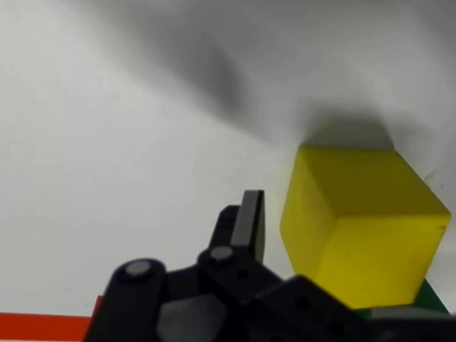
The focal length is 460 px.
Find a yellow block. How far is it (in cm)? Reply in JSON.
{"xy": [365, 219], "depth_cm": 16.4}
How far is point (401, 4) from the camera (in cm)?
18.0
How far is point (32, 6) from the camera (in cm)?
14.6
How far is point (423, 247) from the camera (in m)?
0.180
